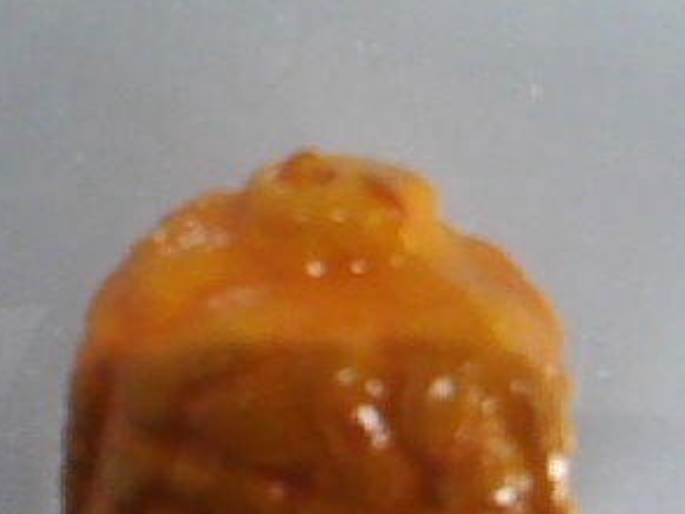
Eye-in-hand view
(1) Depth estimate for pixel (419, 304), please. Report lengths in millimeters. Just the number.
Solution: 81
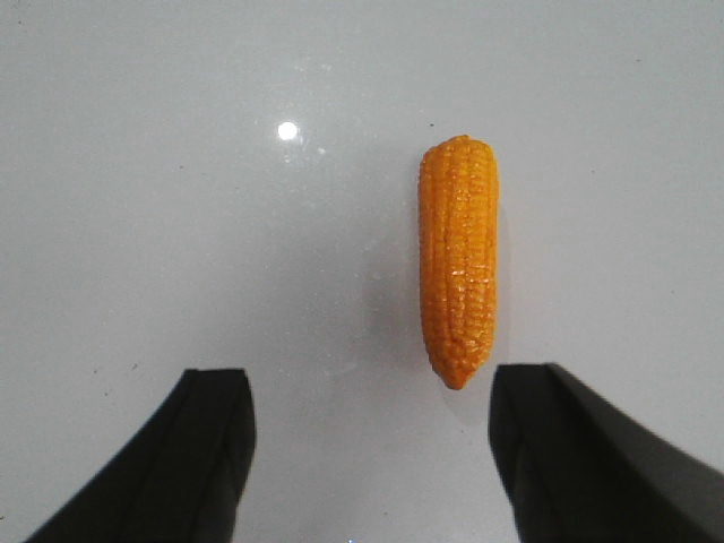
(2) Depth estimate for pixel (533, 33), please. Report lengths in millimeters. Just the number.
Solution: 368
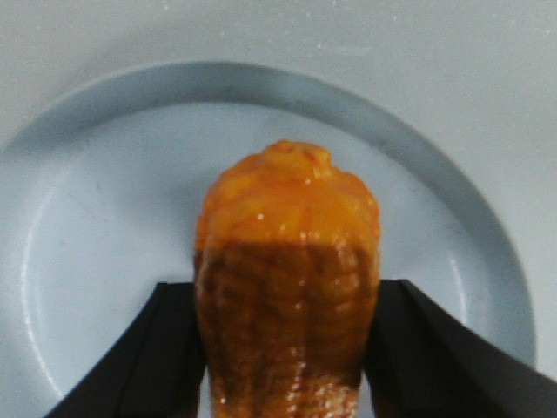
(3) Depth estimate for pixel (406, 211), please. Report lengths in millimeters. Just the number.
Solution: 128
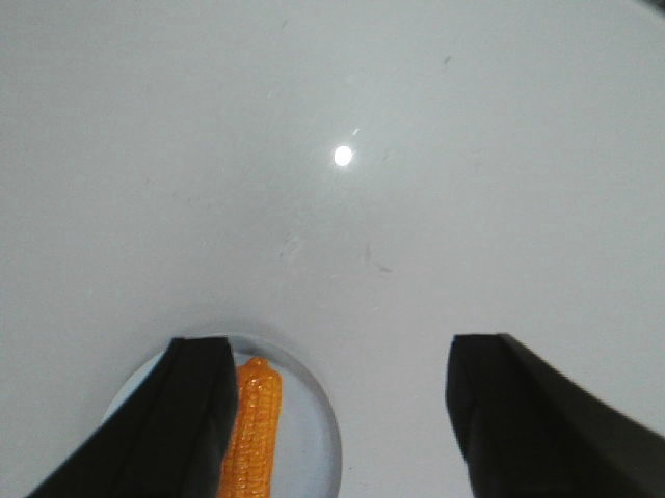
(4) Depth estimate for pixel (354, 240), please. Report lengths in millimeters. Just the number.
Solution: 447
